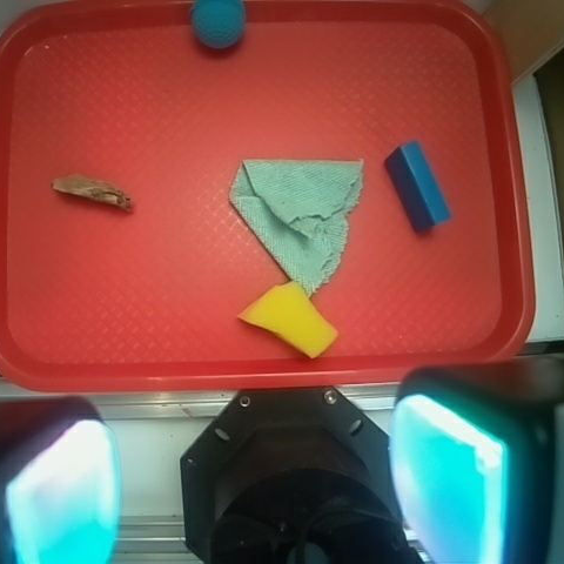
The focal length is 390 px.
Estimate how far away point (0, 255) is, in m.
0.280
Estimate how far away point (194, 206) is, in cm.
28.8
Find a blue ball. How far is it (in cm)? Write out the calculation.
Location: (219, 21)
Opposite edges: (190, 25), (244, 25)
Size in the image = 244 - 190 = 54 px
Physical size ≈ 4.0 cm
Distance from the camera = focal length * physical size / size in the image = 390 * 4.0 / 54 = 28.9 cm
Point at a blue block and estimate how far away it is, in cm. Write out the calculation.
Location: (416, 187)
Opposite edges: (399, 147), (434, 224)
Size in the image = sqrt((434 - 399)^2 + (224 - 147)^2) = 85 px
Physical size ≈ 5.9 cm
Distance from the camera = focal length * physical size / size in the image = 390 * 5.9 / 85 = 27.1 cm
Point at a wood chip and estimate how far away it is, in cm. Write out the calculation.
Location: (93, 192)
Opposite edges: (55, 179), (131, 200)
Size in the image = sqrt((131 - 55)^2 + (200 - 179)^2) = 79 px
Physical size ≈ 5.7 cm
Distance from the camera = focal length * physical size / size in the image = 390 * 5.7 / 79 = 28.1 cm
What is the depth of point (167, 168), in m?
0.289
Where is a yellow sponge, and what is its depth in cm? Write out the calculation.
Location: (289, 319)
Opposite edges: (262, 295), (320, 353)
Size in the image = sqrt((320 - 262)^2 + (353 - 295)^2) = 82 px
Physical size ≈ 5.5 cm
Distance from the camera = focal length * physical size / size in the image = 390 * 5.5 / 82 = 26.2 cm
